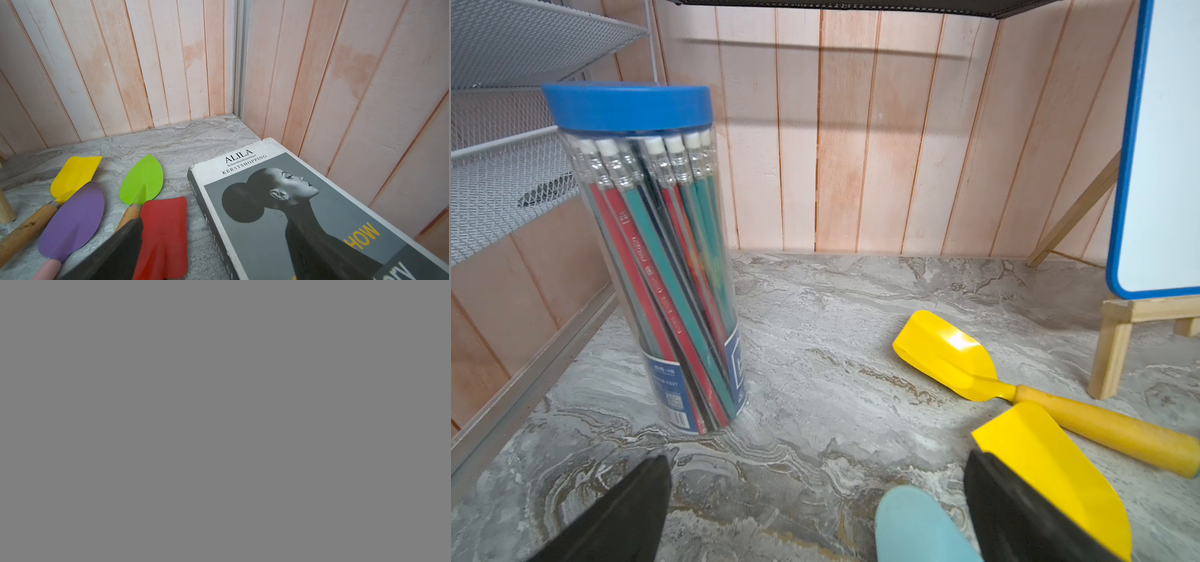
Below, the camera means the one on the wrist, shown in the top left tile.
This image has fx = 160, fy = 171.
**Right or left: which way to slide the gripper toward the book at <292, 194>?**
right

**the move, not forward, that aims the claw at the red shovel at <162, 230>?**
70 millimetres to the left / 107 millimetres down

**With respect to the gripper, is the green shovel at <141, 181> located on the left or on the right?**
left

